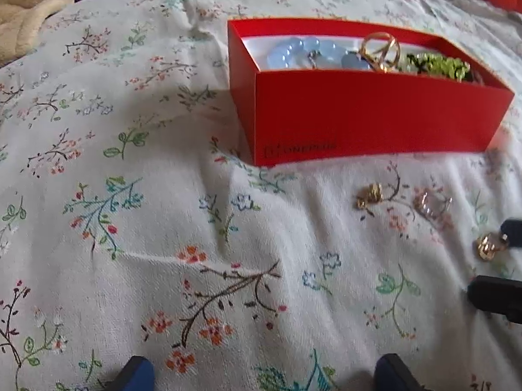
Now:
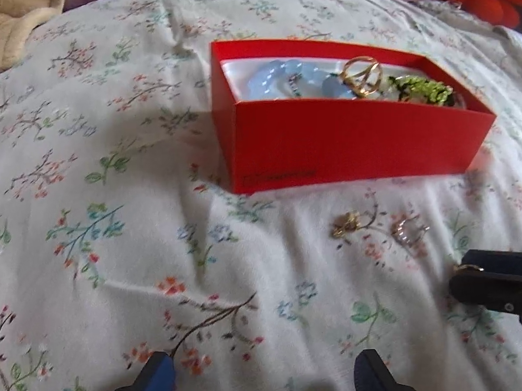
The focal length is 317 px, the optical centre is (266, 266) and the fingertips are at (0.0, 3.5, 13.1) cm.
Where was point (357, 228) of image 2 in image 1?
[380, 200]
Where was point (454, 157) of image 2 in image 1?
[473, 134]
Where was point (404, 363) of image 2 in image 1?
[430, 335]
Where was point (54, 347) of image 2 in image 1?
[70, 319]
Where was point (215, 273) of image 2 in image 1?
[237, 241]
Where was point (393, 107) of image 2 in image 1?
[413, 80]
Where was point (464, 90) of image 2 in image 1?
[481, 68]
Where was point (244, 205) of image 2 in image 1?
[266, 177]
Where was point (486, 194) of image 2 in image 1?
[506, 174]
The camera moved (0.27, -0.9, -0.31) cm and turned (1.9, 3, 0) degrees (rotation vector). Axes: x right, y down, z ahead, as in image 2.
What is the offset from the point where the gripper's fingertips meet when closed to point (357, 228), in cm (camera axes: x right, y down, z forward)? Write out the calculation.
Same point in image 1: (380, 200)
Lens distortion: too large to triangulate
Depth by eye ≈ 16.2 cm
Right of the camera ≈ 4.9 cm
Down from the camera ≈ -2.0 cm
From the fingertips = (right, down, depth) − fingertips = (4.9, -2.0, 16.2) − (0.0, 3.5, 13.1) = (4.9, -5.5, 3.1) cm
Would the fingertips close on that exact spot? no
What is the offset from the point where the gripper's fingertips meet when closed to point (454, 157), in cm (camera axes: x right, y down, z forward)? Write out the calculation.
Same point in image 1: (473, 134)
Lens distortion: too large to triangulate
Depth by eye ≈ 18.3 cm
Right of the camera ≈ 13.1 cm
Down from the camera ≈ -7.6 cm
From the fingertips = (right, down, depth) − fingertips = (13.1, -7.6, 18.3) − (0.0, 3.5, 13.1) = (13.1, -11.1, 5.2) cm
Would the fingertips close on that exact spot? no
